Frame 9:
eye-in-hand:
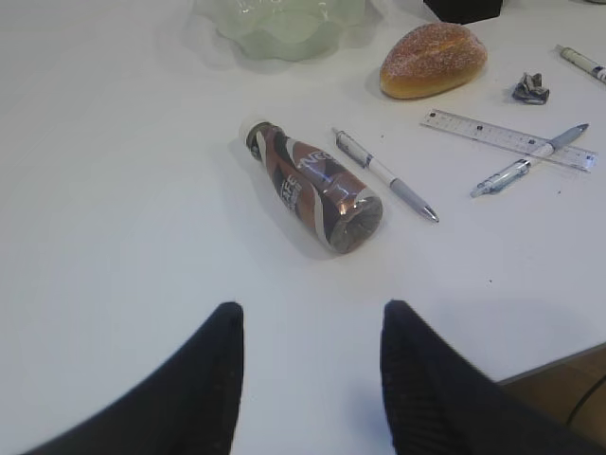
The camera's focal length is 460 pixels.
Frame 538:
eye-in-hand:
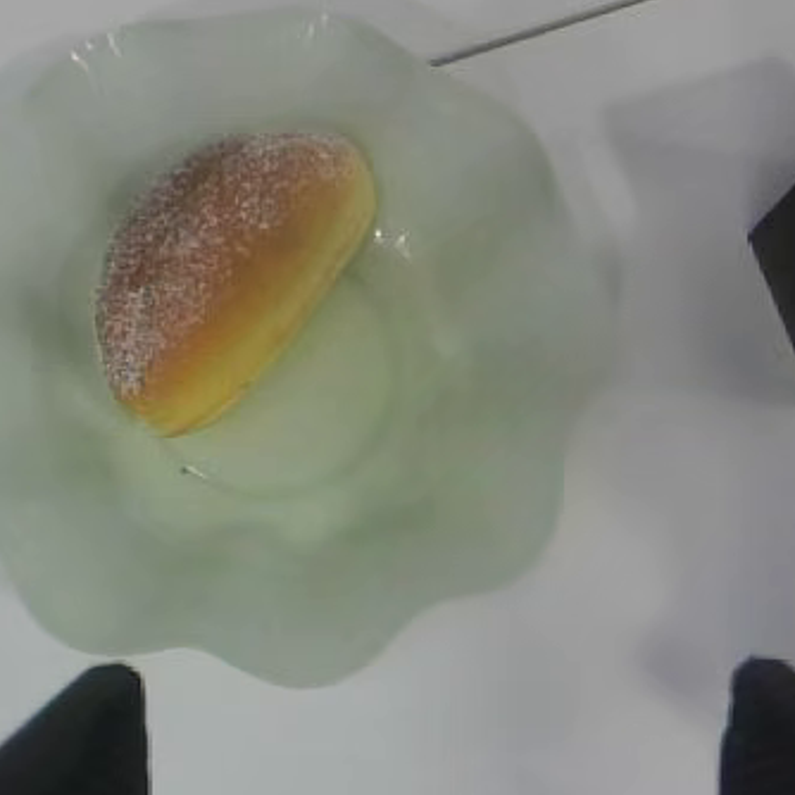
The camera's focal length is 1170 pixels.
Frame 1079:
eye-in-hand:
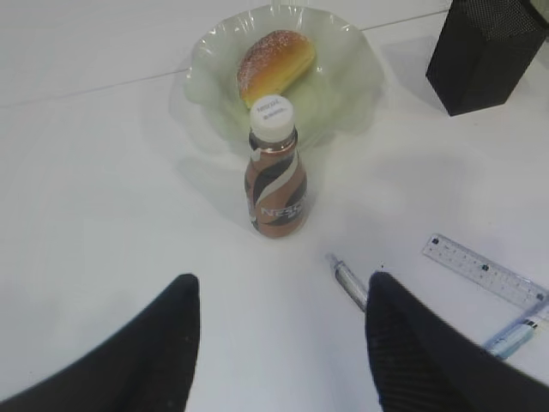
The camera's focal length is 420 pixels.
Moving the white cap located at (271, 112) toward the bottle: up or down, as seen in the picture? Down
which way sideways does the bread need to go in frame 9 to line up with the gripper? Left
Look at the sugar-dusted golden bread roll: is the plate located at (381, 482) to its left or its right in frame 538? Right
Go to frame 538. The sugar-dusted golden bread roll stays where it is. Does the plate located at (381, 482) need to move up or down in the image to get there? Up
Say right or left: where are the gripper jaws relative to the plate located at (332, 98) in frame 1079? Left
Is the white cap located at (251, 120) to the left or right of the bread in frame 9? Left
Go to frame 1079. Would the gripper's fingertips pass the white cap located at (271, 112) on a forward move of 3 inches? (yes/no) No
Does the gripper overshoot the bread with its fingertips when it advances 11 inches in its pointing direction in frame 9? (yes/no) No
